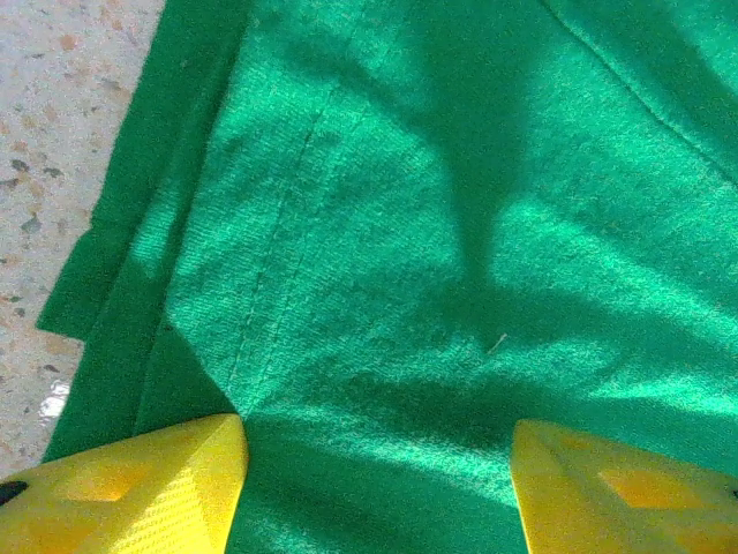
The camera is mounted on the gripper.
Q1. Please give the three-axis offset from the jaws to the green cloth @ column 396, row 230. [centimetres] Round it.
A1. Move 0 centimeters to the right, 4 centimeters up and 1 centimeter forward.

